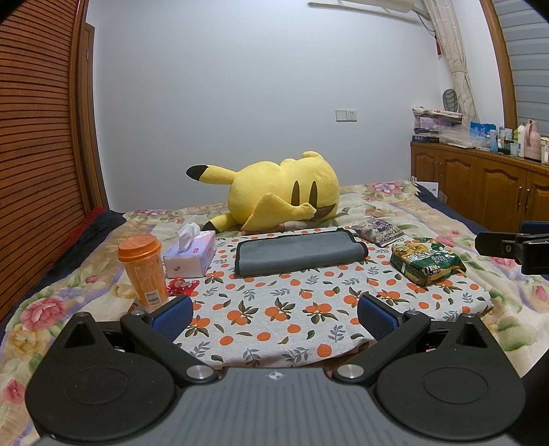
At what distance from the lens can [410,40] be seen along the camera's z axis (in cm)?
151.4

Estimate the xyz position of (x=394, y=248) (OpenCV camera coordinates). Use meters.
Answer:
(0.258, 0.024, 0.522)

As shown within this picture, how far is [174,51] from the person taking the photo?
143.9 cm

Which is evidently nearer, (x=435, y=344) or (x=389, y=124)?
(x=435, y=344)

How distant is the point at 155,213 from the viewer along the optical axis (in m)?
1.061

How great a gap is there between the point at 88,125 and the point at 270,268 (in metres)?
1.926

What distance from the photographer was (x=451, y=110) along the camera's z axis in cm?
164.0

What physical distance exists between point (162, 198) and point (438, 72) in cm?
269.2

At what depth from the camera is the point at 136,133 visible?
5.393 ft

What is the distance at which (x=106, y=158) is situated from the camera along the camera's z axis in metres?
1.674

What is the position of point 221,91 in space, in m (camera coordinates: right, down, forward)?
(-0.410, -1.070, 1.620)

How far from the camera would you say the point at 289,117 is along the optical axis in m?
1.748

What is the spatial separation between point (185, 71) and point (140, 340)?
203.2cm

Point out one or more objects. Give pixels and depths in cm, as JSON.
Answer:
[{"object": "orange-printed cotton cloth", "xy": [292, 308], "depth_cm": 43.2}]

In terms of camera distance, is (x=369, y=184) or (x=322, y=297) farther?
(x=369, y=184)

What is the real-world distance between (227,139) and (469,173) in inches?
67.10

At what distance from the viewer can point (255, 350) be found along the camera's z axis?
340 mm

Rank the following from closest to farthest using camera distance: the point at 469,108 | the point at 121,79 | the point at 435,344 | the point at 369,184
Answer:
the point at 435,344 → the point at 369,184 → the point at 469,108 → the point at 121,79
